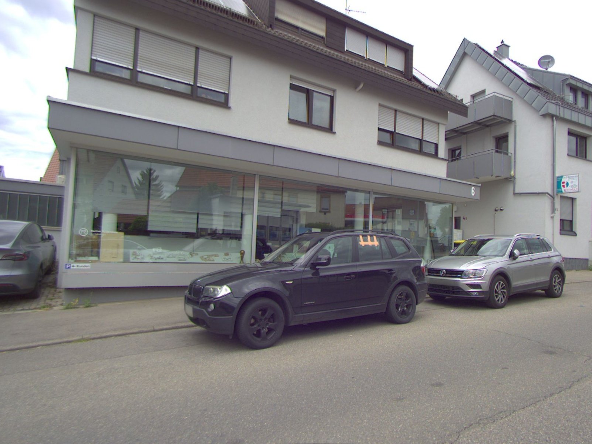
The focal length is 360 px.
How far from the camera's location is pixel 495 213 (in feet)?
60.7

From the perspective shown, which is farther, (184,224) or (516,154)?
(516,154)

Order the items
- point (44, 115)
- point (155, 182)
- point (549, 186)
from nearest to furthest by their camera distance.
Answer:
point (44, 115), point (155, 182), point (549, 186)

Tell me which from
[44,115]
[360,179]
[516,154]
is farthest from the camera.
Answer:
[516,154]

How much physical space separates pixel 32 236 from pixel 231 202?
5.40 metres

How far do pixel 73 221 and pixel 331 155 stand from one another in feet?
22.6

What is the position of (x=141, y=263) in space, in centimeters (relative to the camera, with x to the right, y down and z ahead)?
(-353, 92, 865)

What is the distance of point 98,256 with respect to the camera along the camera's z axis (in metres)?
10.1

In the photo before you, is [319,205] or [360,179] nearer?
[360,179]

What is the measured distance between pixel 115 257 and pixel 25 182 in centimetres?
681

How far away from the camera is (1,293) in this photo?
28.2 ft

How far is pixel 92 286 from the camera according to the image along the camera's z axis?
27.5 ft

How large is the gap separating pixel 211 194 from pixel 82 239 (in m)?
3.41

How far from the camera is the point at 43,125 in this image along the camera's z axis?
7.18 meters

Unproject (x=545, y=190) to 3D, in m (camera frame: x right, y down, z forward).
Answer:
(11.66, -1.42, 16.23)

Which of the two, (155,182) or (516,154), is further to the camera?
(516,154)

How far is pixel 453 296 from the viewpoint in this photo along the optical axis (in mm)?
9018

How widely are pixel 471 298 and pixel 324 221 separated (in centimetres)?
1201

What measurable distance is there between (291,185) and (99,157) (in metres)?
5.03

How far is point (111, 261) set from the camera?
27.4ft

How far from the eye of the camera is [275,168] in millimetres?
9870

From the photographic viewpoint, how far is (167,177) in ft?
31.0

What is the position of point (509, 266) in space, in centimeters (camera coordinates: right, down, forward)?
(493, 100, 806)
